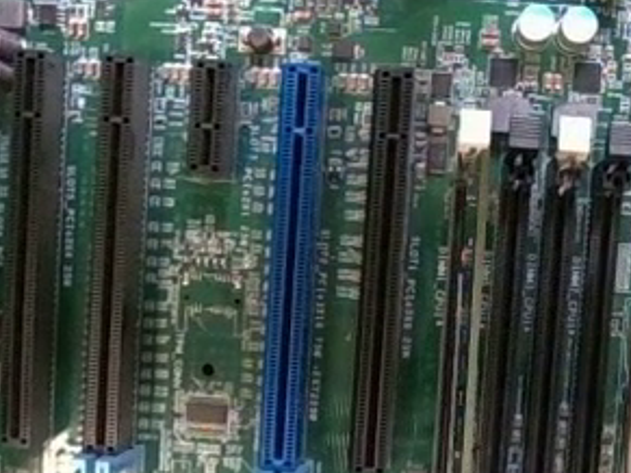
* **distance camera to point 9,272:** 19.9 centimeters.
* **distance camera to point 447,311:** 19.2 centimeters.
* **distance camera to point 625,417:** 18.5 centimeters.
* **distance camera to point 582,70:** 19.1 centimeters.
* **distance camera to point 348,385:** 19.6 centimeters.
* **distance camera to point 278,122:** 19.1 centimeters.
